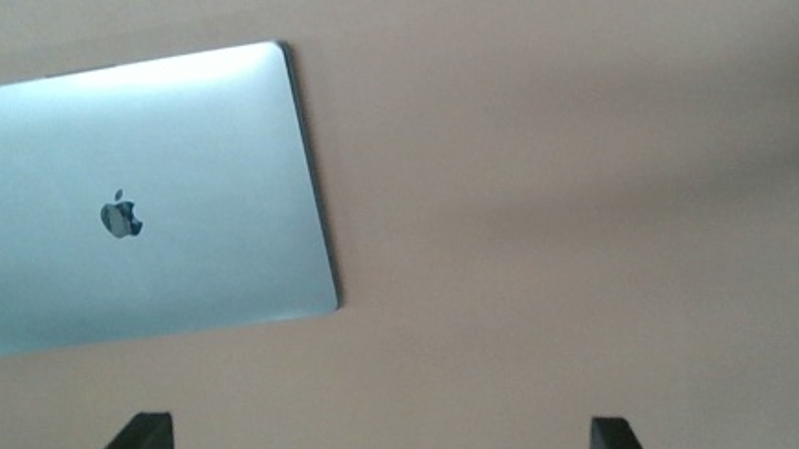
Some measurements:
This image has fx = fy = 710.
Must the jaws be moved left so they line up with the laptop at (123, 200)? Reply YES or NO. YES.
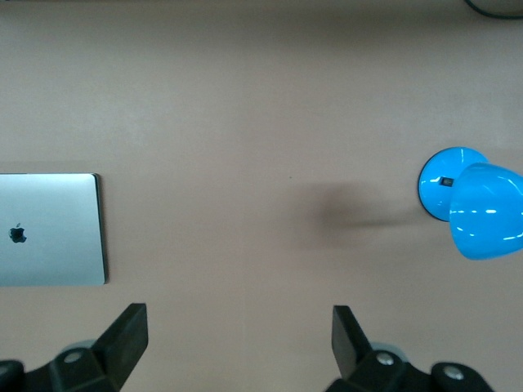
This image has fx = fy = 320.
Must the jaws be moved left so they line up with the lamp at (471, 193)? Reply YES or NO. NO.
